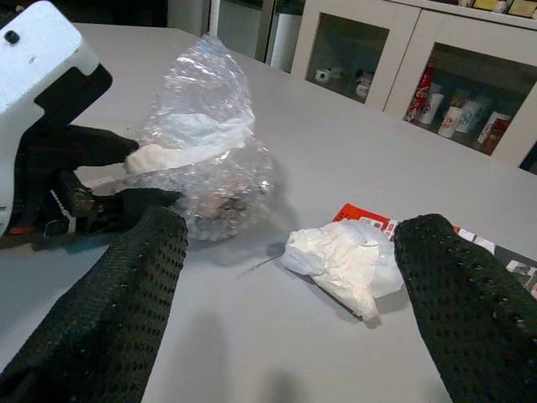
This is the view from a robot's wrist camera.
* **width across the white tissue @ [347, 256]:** 2.6 in
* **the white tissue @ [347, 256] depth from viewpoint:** 7.9 in
